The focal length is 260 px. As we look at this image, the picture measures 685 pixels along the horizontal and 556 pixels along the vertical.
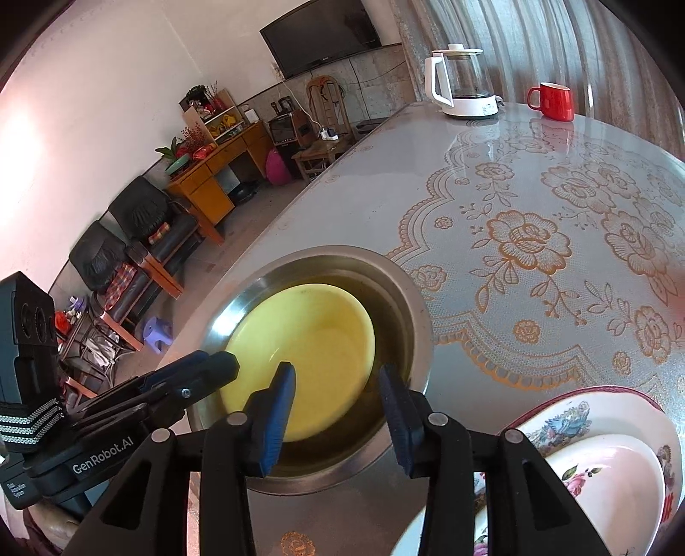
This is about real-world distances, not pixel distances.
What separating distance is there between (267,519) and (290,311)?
6.49 inches

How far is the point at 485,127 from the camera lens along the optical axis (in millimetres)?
369

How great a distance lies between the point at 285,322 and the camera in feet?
0.69

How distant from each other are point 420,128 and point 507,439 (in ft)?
1.85

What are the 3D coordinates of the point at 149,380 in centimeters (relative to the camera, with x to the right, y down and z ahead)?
(-12.8, 5.5, 14.0)

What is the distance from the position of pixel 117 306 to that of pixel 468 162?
2505mm

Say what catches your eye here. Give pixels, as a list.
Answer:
- white bowl (615, 475)

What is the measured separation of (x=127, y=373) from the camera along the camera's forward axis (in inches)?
67.76

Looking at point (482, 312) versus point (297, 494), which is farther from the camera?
point (482, 312)

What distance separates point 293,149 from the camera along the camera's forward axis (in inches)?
86.51

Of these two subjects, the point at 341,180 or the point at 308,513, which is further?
the point at 341,180

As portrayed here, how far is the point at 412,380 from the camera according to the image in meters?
0.12

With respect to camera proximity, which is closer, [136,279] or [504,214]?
[504,214]

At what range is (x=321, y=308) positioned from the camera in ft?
0.65

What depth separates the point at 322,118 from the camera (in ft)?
6.18

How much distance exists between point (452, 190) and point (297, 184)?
96.52 inches

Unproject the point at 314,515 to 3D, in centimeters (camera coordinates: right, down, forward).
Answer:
(-1.5, 14.3, 13.0)

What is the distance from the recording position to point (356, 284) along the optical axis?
18.9cm
